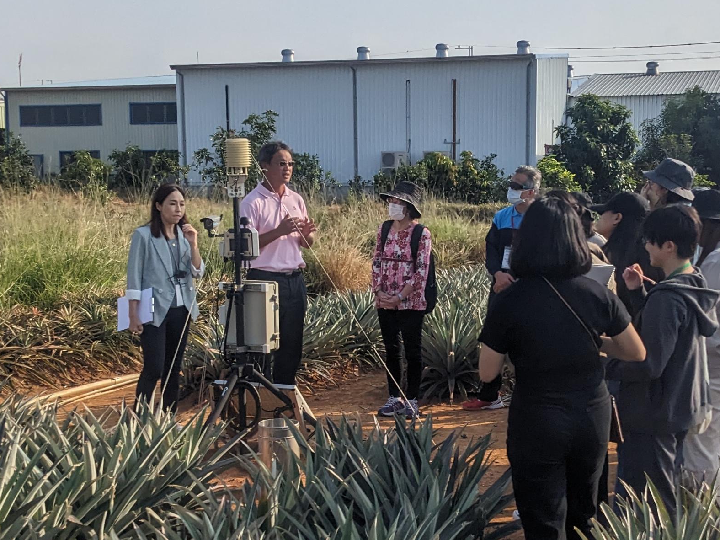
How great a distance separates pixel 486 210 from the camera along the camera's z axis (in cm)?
2233

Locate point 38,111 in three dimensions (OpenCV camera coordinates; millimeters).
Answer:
(-14528, -7175, 46477)

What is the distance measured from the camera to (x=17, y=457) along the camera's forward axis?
4.13 m

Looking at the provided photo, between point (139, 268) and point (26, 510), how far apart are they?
2.46m

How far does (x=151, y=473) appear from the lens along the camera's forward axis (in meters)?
4.19

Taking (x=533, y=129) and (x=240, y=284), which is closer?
(x=240, y=284)

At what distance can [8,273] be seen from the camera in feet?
30.6

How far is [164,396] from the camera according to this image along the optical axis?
6372 mm

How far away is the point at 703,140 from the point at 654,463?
3838 cm

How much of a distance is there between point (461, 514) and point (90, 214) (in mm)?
9529

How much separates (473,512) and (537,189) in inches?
152

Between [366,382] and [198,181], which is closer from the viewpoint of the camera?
[366,382]

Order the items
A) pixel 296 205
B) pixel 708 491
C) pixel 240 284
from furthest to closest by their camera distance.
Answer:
pixel 296 205
pixel 240 284
pixel 708 491

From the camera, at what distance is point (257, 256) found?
5.88 m

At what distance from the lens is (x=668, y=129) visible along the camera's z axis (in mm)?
41056

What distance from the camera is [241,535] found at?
10.3 ft

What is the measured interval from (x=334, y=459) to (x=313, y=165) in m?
29.6

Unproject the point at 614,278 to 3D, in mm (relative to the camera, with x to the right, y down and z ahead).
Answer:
(1213, 39, 4661)

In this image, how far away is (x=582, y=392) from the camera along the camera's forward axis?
348 centimetres

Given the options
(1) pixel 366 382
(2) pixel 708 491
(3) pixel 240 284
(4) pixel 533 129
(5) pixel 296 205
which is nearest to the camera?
(2) pixel 708 491

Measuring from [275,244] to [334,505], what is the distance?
2914 millimetres

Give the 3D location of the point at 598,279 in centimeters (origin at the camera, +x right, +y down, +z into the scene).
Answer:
(105, 4, 431)

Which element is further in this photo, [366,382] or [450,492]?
[366,382]
